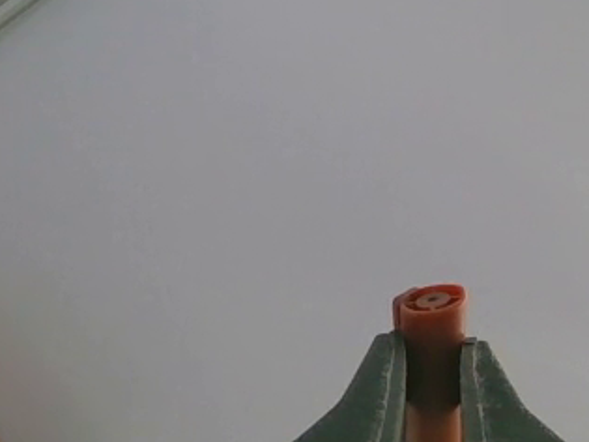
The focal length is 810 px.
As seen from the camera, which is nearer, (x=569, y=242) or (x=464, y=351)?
(x=464, y=351)

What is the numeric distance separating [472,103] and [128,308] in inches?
17.20

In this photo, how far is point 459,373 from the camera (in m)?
0.124

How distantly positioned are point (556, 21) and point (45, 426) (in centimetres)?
70.7

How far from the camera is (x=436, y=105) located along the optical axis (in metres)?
0.875

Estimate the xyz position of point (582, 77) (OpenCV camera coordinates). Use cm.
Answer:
(31.2, -15.7, 84.0)

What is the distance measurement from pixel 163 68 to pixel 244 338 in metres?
0.313

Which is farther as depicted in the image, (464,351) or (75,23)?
(75,23)

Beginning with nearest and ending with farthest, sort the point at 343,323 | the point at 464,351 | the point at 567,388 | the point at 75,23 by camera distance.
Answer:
the point at 464,351
the point at 567,388
the point at 343,323
the point at 75,23

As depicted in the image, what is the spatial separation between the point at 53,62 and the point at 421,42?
0.411 meters

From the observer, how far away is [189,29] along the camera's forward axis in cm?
94.1

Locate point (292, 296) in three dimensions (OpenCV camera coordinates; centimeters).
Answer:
(0.1, 8.3, 89.0)

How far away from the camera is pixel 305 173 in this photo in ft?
2.954

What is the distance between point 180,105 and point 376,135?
0.727 feet

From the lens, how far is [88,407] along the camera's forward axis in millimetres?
918

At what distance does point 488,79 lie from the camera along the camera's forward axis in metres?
0.864

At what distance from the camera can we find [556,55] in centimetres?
84.9

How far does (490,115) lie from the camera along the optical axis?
2.822 ft

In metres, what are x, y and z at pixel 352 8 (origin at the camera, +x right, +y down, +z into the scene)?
(0.067, -0.235, 0.905)

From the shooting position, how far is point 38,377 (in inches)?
36.65

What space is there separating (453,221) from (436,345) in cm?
74.4

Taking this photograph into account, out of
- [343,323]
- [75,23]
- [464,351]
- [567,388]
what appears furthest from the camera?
[75,23]

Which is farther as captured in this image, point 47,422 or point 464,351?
point 47,422
